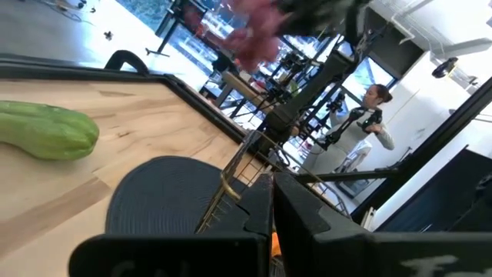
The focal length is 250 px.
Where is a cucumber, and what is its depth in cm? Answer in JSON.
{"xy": [54, 131], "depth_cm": 26.0}
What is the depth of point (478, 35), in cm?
337.0
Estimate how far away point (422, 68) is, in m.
4.064
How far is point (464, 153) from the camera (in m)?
3.097
